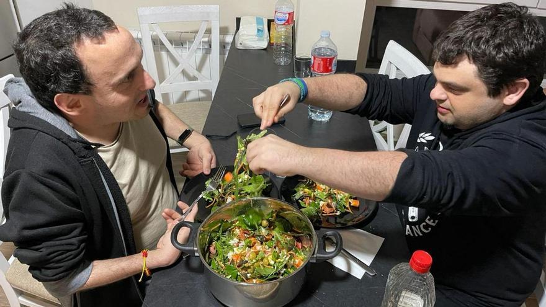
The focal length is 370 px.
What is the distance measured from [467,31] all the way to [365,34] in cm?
163

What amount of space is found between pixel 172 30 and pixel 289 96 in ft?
5.88

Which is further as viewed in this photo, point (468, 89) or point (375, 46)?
point (375, 46)

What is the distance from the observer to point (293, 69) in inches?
80.7

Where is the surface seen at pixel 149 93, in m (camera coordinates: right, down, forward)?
(-0.47, -0.23, 1.42)

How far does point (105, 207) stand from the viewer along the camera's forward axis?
1128mm

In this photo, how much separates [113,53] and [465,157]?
923 millimetres

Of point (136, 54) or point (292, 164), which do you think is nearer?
point (292, 164)

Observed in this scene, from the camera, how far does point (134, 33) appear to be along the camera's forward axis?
2.61 meters

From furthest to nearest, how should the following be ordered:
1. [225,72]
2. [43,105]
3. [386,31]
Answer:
[386,31] → [225,72] → [43,105]

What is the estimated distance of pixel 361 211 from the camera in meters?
1.12

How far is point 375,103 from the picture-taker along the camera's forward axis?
1388 millimetres

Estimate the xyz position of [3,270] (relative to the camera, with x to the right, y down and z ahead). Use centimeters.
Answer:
(-100, 44, 139)

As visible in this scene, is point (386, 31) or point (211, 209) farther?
point (386, 31)

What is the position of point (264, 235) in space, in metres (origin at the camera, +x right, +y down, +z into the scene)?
(-0.02, 0.22, 1.00)

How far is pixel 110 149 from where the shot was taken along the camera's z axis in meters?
1.16

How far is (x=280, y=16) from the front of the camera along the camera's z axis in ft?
6.58

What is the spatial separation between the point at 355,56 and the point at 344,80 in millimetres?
794

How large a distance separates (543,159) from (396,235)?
0.42m

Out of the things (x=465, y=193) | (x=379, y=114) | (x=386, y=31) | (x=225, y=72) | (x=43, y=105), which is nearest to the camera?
(x=465, y=193)

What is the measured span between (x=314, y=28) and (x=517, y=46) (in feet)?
4.29

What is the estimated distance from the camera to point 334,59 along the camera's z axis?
1700mm

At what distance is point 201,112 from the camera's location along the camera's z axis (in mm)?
2342
